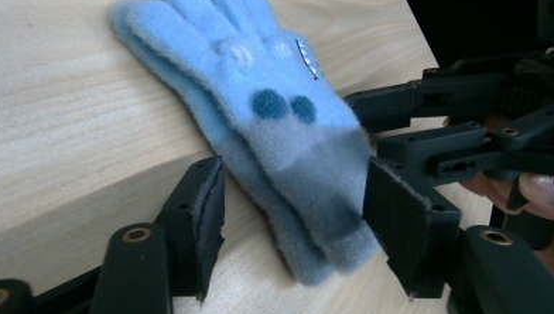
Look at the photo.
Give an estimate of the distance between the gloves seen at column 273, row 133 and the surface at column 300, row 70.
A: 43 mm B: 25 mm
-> A
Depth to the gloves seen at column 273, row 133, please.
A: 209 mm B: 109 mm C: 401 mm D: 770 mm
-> B
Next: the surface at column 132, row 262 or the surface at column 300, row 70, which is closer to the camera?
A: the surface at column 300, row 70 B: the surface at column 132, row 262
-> B
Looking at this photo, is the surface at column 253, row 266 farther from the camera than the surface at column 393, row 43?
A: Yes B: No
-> B
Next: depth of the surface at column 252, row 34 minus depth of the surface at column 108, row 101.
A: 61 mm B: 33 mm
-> B
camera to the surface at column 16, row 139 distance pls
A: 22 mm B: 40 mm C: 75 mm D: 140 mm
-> C
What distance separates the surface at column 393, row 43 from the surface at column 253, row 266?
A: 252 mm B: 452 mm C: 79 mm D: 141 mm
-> A
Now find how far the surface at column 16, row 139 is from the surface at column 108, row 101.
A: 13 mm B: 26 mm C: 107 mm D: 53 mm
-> B
